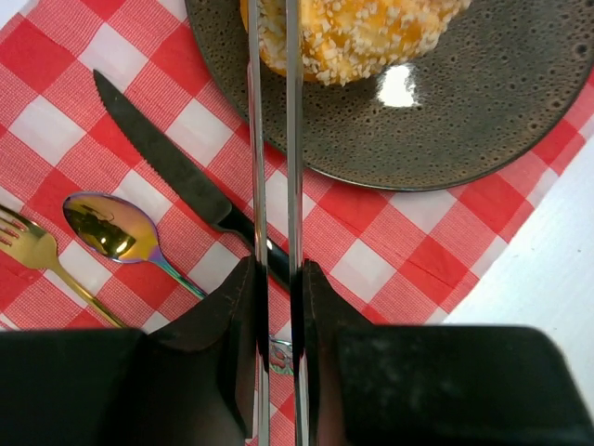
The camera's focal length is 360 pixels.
Question: From the camera's viewpoint, on which side of the black knife at pixel 157,157 is the gold fork at pixel 28,241 located: right or left?
Answer: left

Question: Starting at the black knife at pixel 157,157 and applying the offset to the gold fork at pixel 28,241 twice, on which side of the gold fork at pixel 28,241 do you land, left or right?
Answer: left

